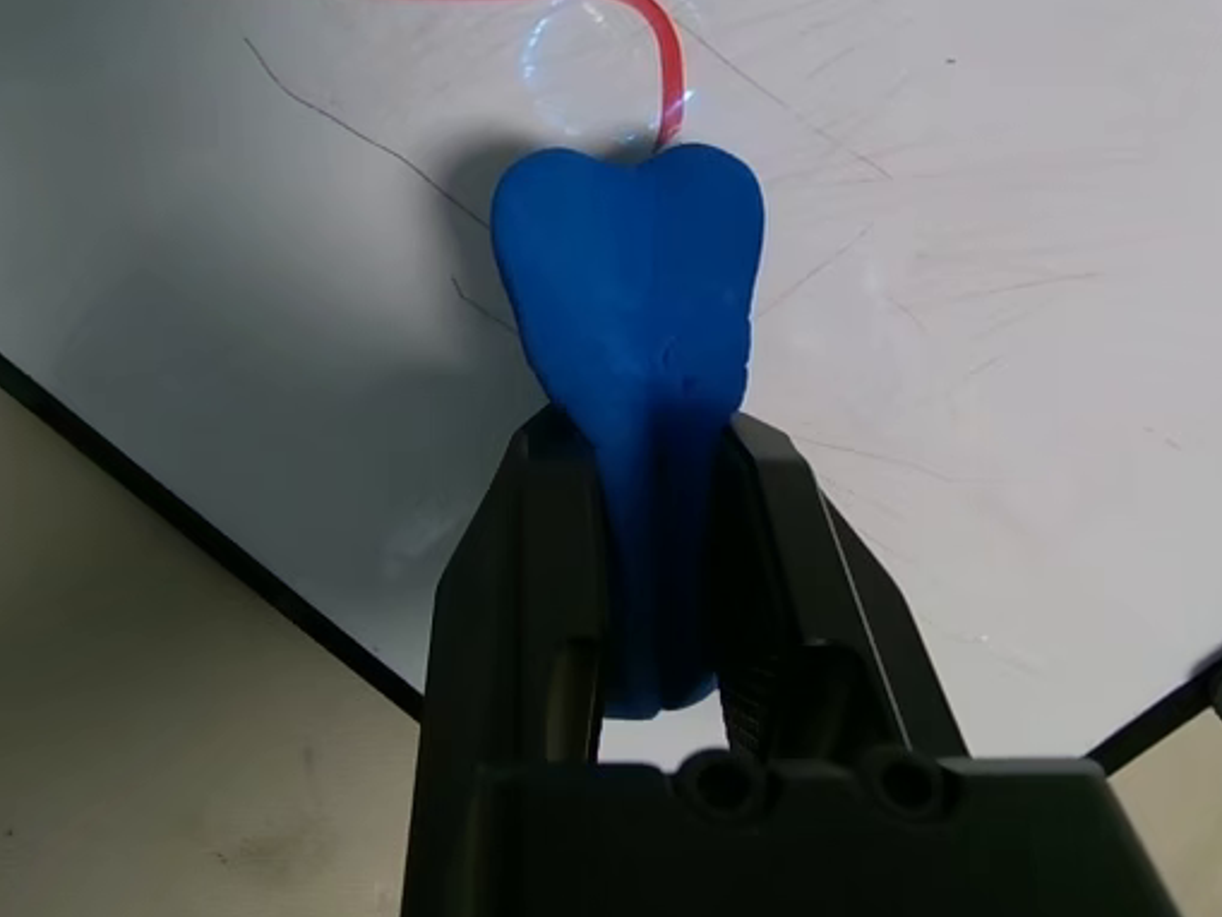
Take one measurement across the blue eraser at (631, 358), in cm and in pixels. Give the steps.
Actual span ≈ 6.7 cm
Edges: (625, 166), (643, 716)
Span in the image = √((643 - 625)² + (716 - 166)²) = 550 px
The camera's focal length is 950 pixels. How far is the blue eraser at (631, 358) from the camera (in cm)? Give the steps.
Depth = focal length · actual span / span in the image = 950 · 6.7 / 550 = 11.6 cm
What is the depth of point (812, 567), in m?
0.095
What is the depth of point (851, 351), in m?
0.144
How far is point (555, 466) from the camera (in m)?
0.106
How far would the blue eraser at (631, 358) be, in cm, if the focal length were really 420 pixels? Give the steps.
Depth = focal length · actual span / span in the image = 420 · 6.7 / 550 = 5.1 cm
